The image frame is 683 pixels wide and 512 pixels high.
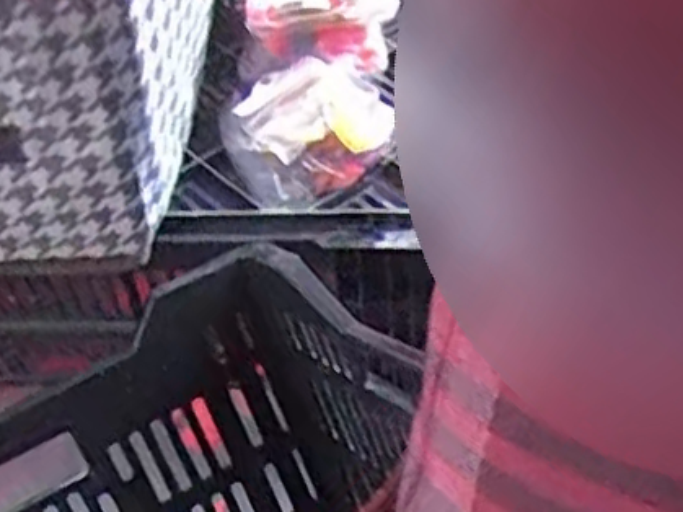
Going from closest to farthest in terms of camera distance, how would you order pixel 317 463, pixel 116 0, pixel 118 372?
pixel 116 0, pixel 118 372, pixel 317 463

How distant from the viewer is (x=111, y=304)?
661mm

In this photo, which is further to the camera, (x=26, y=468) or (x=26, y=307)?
(x=26, y=307)

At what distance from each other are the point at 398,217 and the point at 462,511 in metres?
0.42

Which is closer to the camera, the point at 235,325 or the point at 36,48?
the point at 36,48

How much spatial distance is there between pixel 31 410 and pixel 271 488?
158mm

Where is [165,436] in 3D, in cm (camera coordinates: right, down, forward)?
(-10.1, 10.4, 55.7)

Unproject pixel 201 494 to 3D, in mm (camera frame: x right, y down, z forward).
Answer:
(-84, 144, 581)

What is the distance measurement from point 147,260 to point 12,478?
0.500 feet

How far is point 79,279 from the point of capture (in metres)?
0.62

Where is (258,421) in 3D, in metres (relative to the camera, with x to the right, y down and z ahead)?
(-0.051, 0.101, 0.586)

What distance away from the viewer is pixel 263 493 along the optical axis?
59.7 centimetres

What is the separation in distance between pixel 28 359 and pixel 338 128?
319mm

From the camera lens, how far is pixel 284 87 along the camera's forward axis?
2.068 ft

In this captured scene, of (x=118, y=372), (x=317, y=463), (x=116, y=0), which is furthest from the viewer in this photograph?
(x=317, y=463)

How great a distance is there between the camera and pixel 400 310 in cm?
63.1

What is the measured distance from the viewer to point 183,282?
0.55m

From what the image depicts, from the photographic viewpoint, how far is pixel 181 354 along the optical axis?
548mm

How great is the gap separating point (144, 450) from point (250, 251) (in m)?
0.13

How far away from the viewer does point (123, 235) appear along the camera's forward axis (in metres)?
0.57

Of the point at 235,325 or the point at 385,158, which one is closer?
the point at 235,325

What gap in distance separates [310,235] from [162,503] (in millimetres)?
181

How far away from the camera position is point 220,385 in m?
0.57
